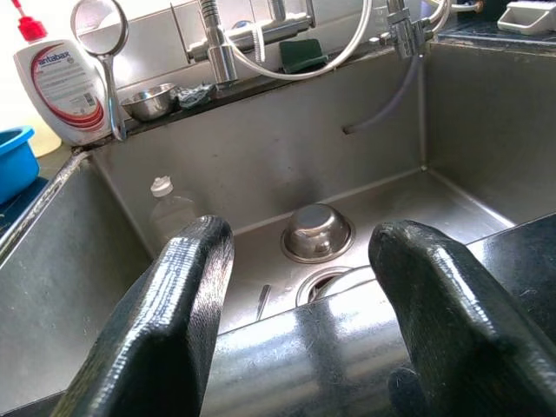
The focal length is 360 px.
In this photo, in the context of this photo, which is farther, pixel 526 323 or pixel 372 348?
pixel 372 348

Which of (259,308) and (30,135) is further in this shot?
(259,308)

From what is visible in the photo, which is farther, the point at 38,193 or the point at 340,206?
the point at 340,206

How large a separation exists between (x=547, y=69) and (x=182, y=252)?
1.436ft

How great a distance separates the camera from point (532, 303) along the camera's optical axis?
0.11 metres

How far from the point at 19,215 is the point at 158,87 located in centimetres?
28.3

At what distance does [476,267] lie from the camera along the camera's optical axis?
0.218ft

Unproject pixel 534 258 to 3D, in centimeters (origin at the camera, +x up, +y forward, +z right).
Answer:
(-1.7, 12.2, 9.0)

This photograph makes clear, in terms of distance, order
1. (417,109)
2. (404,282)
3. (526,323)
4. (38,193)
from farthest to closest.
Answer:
1. (417,109)
2. (38,193)
3. (404,282)
4. (526,323)

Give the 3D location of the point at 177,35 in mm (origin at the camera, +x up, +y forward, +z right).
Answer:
(257, 506, -151)

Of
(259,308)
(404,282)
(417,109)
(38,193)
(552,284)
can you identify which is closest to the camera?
(404,282)

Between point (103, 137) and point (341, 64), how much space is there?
1.211 feet

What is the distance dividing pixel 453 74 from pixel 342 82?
158 mm

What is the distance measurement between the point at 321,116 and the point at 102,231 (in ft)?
1.19

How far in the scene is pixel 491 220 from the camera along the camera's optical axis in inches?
19.46

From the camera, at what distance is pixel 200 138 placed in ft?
1.74

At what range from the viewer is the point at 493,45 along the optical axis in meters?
0.41

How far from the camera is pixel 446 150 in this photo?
1.839ft

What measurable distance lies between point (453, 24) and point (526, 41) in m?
0.17

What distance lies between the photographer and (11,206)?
354 millimetres

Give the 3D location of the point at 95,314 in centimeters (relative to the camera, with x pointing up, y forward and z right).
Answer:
(-11.3, 37.4, -20.0)

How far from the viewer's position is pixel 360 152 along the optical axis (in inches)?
23.79

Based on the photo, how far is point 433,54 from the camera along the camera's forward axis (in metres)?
0.51
